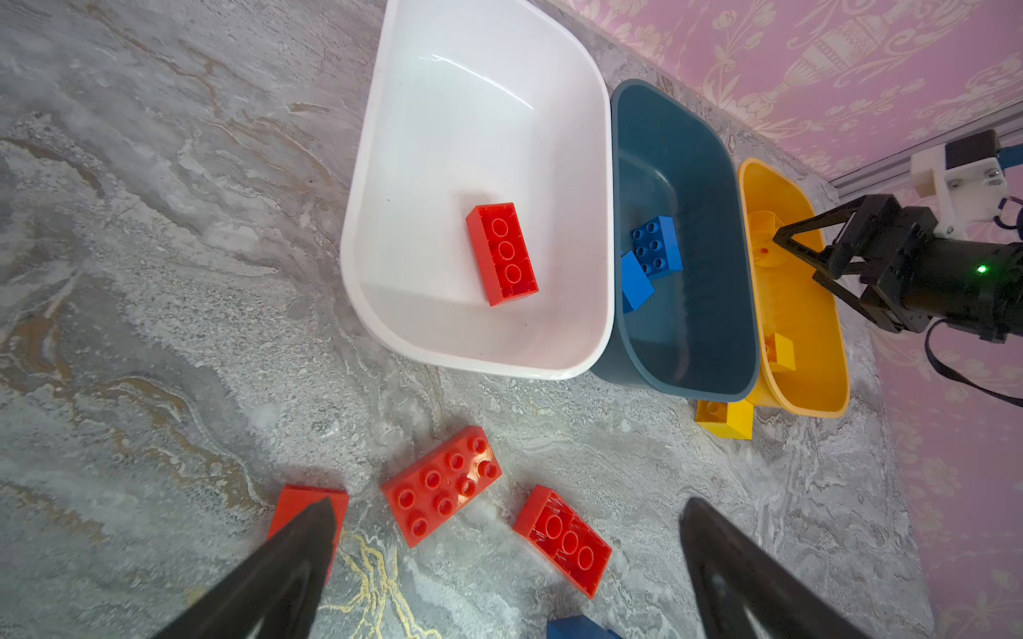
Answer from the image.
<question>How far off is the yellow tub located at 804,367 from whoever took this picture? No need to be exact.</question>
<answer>That's 41 cm.</answer>
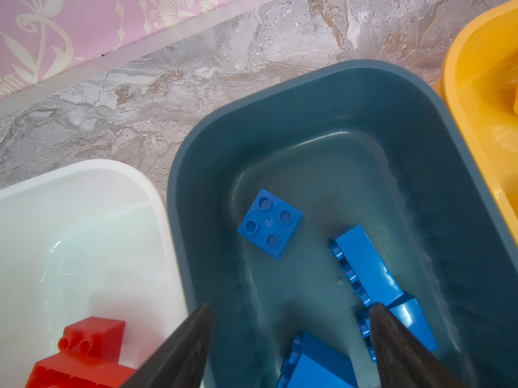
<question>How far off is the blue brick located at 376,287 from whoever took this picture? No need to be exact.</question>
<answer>That's 14 cm.</answer>
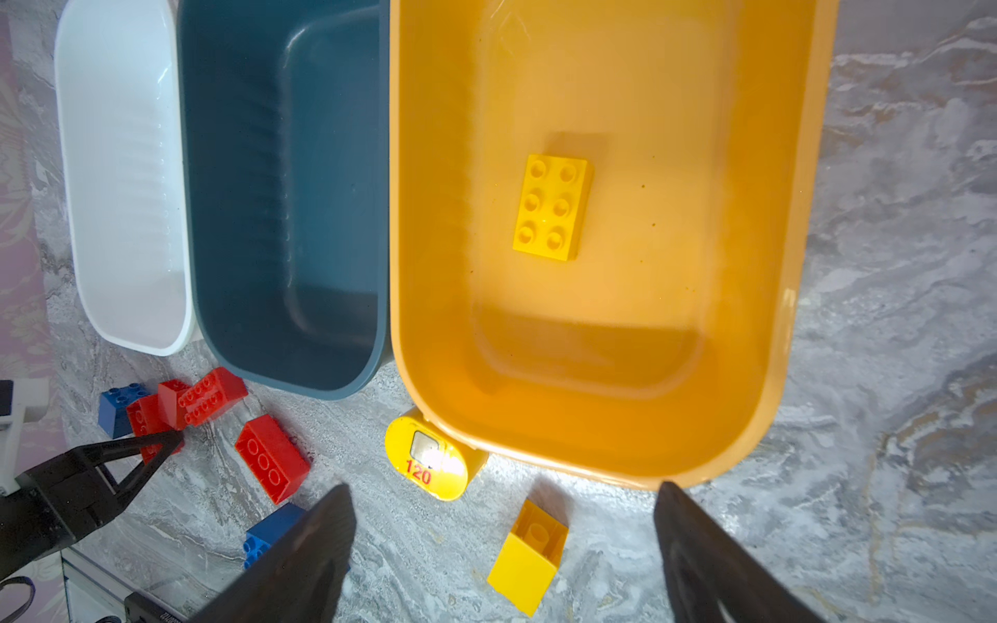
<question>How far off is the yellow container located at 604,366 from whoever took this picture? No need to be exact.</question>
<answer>That's 20 cm.</answer>
